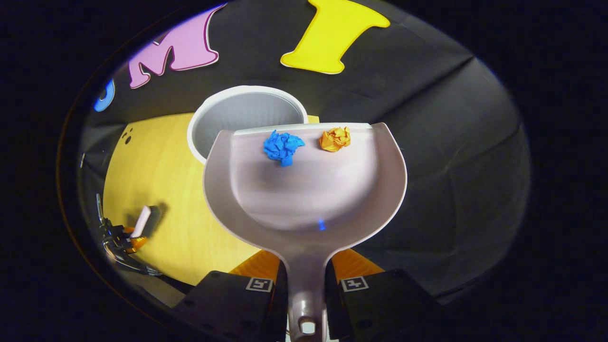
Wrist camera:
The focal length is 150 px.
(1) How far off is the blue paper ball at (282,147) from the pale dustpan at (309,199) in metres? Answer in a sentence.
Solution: They're about 0.072 m apart.
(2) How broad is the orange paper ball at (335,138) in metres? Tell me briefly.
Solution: Approximately 0.036 m.
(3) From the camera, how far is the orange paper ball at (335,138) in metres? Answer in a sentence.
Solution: The orange paper ball at (335,138) sits about 0.163 m away.
